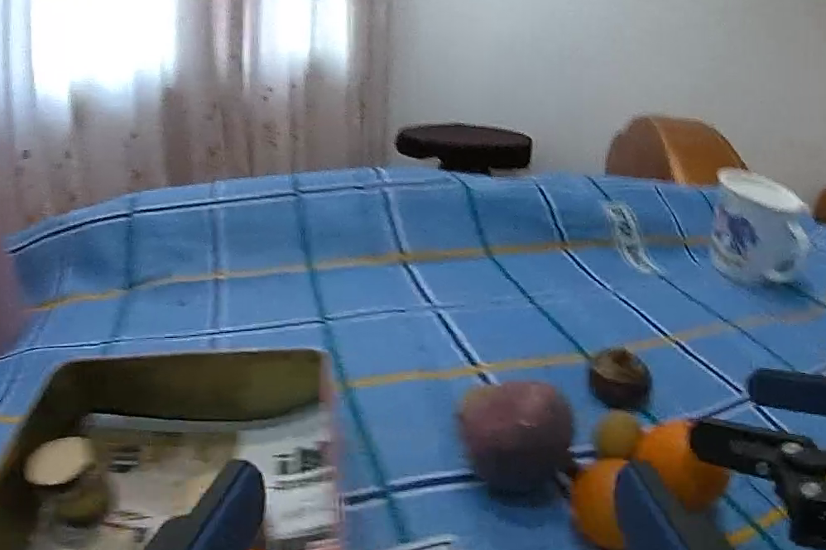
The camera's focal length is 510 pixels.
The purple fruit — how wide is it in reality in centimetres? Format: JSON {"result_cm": 4.7}
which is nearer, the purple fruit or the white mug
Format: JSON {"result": "purple fruit"}
